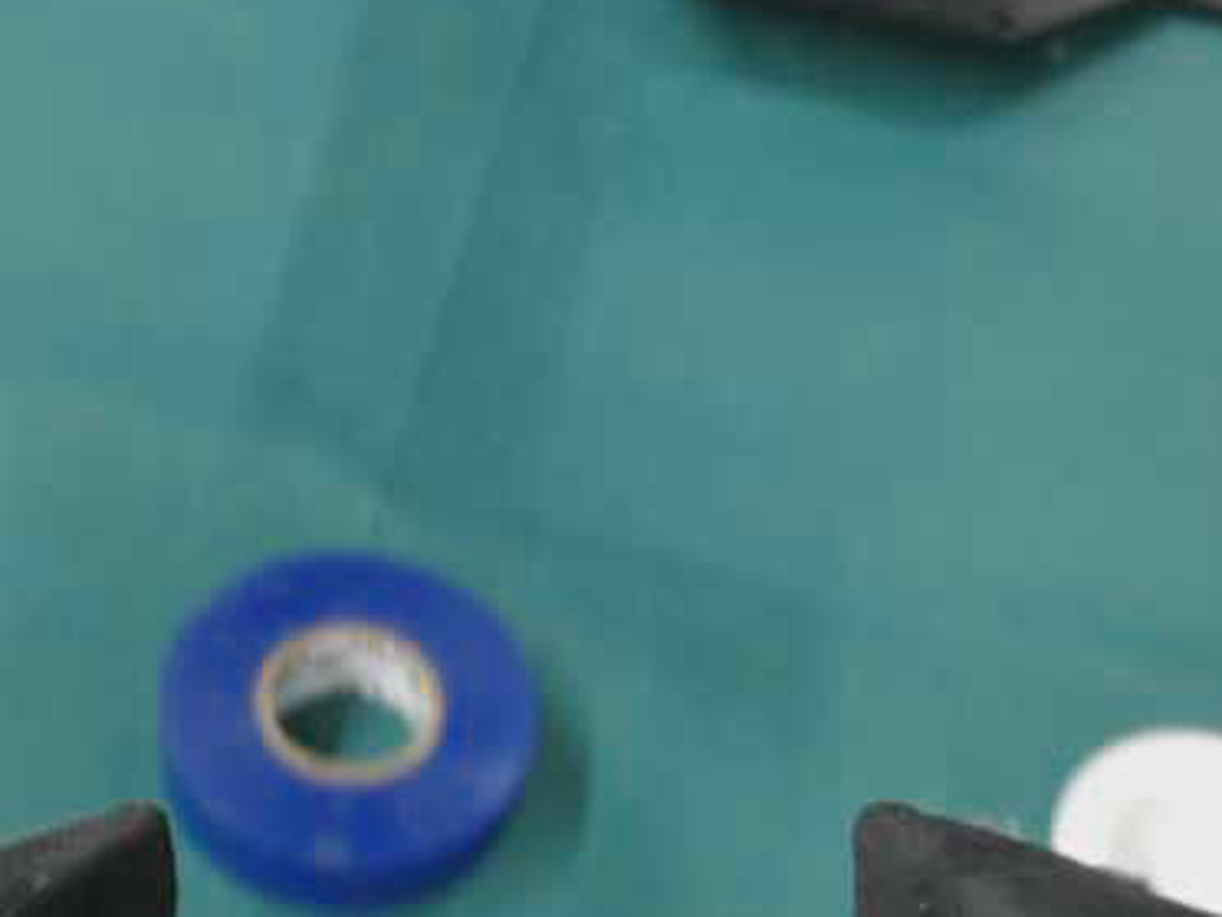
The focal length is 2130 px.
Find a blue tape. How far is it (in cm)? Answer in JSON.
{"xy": [326, 843], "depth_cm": 39.4}
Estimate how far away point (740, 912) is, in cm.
41.9
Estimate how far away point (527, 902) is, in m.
0.413
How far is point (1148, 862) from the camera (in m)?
0.417
